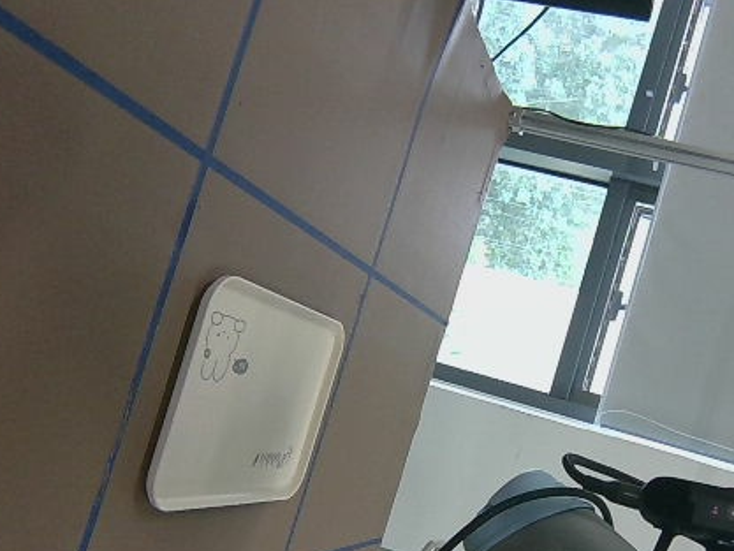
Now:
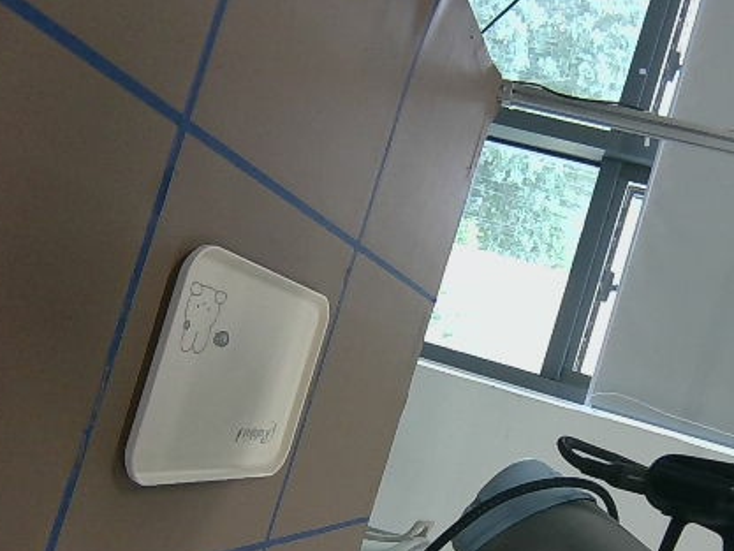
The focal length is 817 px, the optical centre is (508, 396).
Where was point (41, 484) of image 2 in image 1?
[66, 512]
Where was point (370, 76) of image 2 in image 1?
[384, 107]
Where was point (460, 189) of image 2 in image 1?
[471, 214]
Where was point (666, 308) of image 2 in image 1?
[674, 328]
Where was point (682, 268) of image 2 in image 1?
[690, 287]
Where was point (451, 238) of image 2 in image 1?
[462, 263]
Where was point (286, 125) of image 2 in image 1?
[303, 157]
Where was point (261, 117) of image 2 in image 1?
[280, 149]
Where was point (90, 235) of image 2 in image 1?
[116, 268]
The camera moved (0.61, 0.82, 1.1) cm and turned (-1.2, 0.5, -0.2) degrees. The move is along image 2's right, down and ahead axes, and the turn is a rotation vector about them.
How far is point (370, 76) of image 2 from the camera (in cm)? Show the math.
Same point in image 1: (384, 107)
Lens distortion: small
Corrected for the turn = (384, 107) rotated by (1.2, -0.5, 0.2) degrees = (377, 87)
Disparity in y = 87 - 76 = 11 px
Pixels from centre = 87 - 396 = -309 px
Depth = (focal length * move down - pixels from centre * move ahead) / disparity = (817 * 0.82 - (-309) * 1.1) / 11 = (669.94 - (-339.9)) / 11 = 1009.84 / 11 = 91.8 cm
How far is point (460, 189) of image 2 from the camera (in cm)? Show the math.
Same point in image 1: (471, 214)
Lens distortion: small
Corrected for the turn = (471, 214) rotated by (1.2, -0.5, 0.2) degrees = (464, 196)
Disparity in y = 196 - 189 = 7 px, too small to triangulate
Estimated depth ~ 135.6 cm
